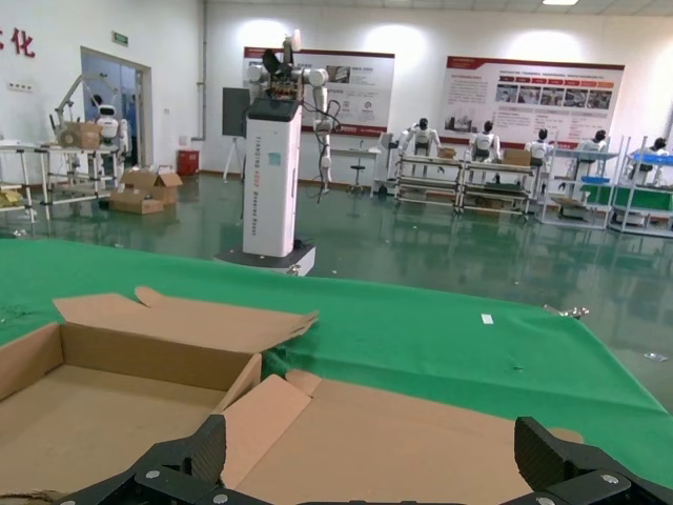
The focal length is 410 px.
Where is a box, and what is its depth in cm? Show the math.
Pixel: (515, 157)
Edge pixels: (504, 156), (531, 159)
Size in pixels = sqrt((531 - 504)^2 + (159 - 156)^2) = 27 px
Physical size ≈ 34.9 cm
Depth = focal length * physical size / size in pixels = 410 * 34.9 / 27 = 530.0 cm
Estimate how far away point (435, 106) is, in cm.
621.9
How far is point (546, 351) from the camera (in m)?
0.60
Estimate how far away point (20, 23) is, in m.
4.39
